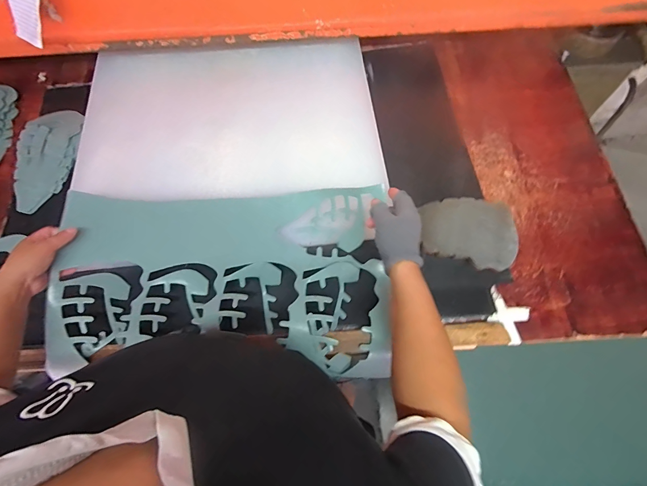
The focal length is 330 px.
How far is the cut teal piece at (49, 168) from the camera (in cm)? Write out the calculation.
Edges: (55, 112), (31, 214)
Physical size ≈ 21.5 cm
Size in the image = √((55 − 31)² + (214 − 112)²) = 105 px
Depth = focal length × physical size ÷ size in the image = 330 × 21.5 ÷ 105 = 67.6 cm
